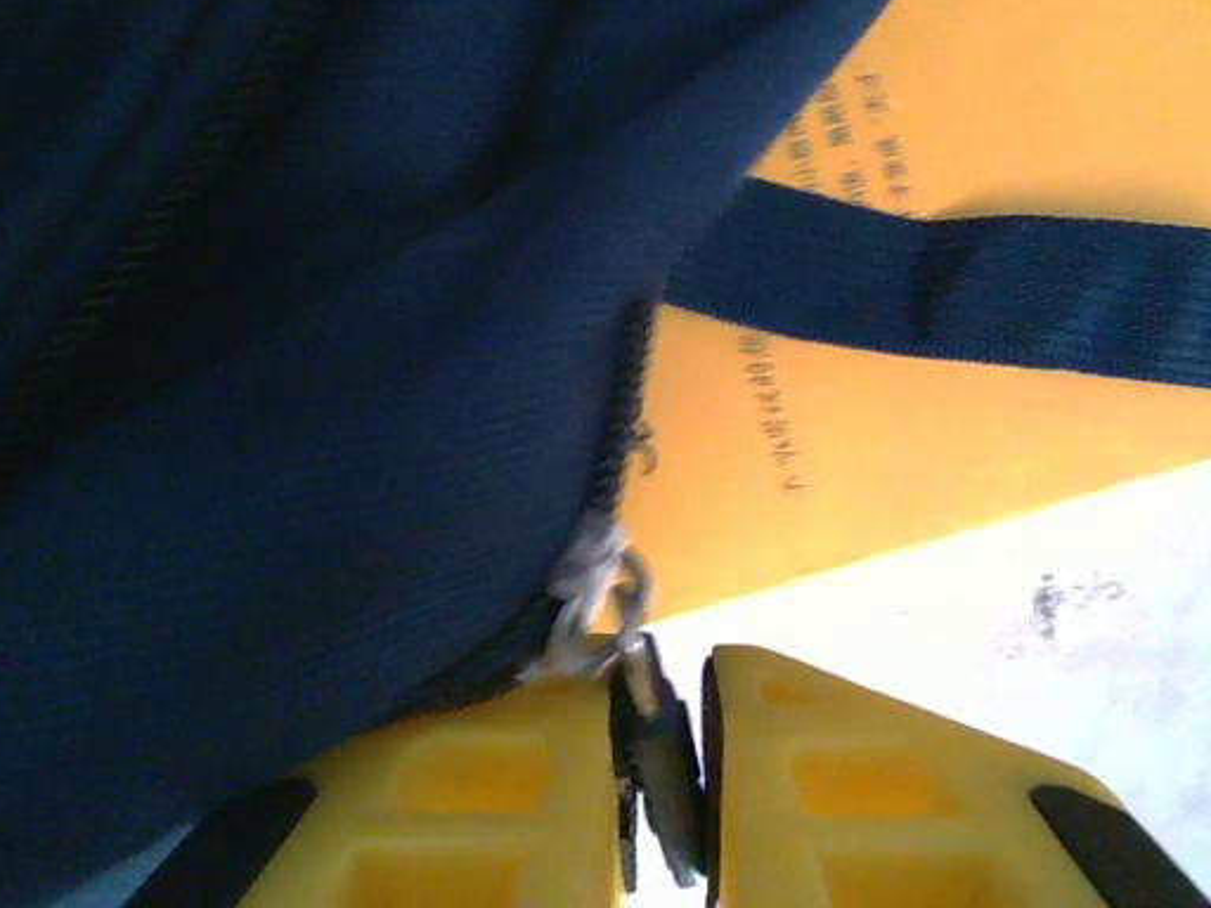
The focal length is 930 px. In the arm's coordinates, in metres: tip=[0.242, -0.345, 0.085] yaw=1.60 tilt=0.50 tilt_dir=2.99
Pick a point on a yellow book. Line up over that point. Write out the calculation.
Yellow book: pixel (1060, 57)
Where the gripper would land: (673, 687)
Error right in the picture ≈ 0.067 m
Error up in the picture ≈ 0.084 m
Picture right, in the arm's axes = (cos(yaw), sin(yaw)) = (cos(1.60), sin(1.60)) = (-0.029, 1.000)
Picture up, in the arm's axes = (-sin(yaw), cos(yaw)) = (-1.000, -0.029)
Move = error right · picture right + error up · picture up = 0.067 · (-0.029, 1.000) + 0.084 · (-1.000, -0.029) = (-0.086, 0.065) m
Target = tip + move = (0.242, -0.345) + (-0.086, 0.065) = (0.156, -0.280) m
Length of the move = √((-0.086)² + 0.065²) = 0.108 m
Lined up before the move (within 0.02 m)? 0.108 ≥ 0.02, so no
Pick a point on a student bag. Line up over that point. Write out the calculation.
Student bag: pixel (282, 247)
Where the gripper would land: (673, 687)
Error right in the picture ≈ -0.052 m
Error up in the picture ≈ 0.050 m
Picture right, in the arm's axes = (cos(yaw), sin(yaw)) = (cos(1.60), sin(1.60)) = (-0.029, 1.000)
Picture up, in the arm's axes = (-sin(yaw), cos(yaw)) = (-1.000, -0.029)
Move = error right · picture right + error up · picture up = -0.052 · (-0.029, 1.000) + 0.050 · (-1.000, -0.029) = (-0.048, -0.053) m
Target = tip + move = (0.242, -0.345) + (-0.048, -0.053) = (0.194, -0.398) m
Length of the move = √((-0.048)² + (-0.053)²) = 0.072 m
Lined up before the move (within 0.02 m)? 0.072 ≥ 0.02, so no
